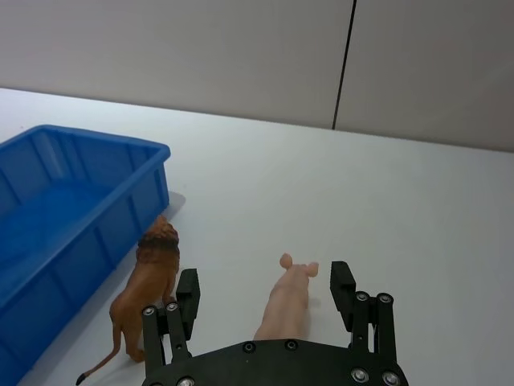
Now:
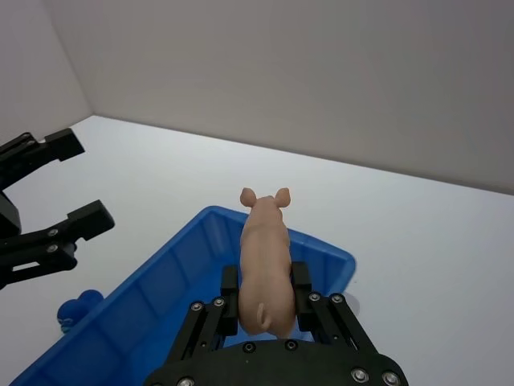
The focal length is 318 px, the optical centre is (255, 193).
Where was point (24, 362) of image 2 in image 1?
out of view
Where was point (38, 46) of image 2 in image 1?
out of view
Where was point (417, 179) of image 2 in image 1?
[247, 120]
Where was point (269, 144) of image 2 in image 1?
[122, 100]
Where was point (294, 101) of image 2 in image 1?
[139, 54]
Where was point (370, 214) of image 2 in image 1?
[206, 143]
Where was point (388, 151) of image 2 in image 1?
[223, 98]
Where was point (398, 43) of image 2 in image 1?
out of view
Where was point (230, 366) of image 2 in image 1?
on the gripper
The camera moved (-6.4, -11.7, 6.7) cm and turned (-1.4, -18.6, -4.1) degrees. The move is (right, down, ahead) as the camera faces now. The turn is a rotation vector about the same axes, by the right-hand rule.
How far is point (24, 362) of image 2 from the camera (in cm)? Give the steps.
Match in image 1: out of view, so can't triangulate
Depth ≈ 32.2 cm
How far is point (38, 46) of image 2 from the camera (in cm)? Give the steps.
Match in image 1: out of view, so can't triangulate
Depth ≈ 71.3 cm
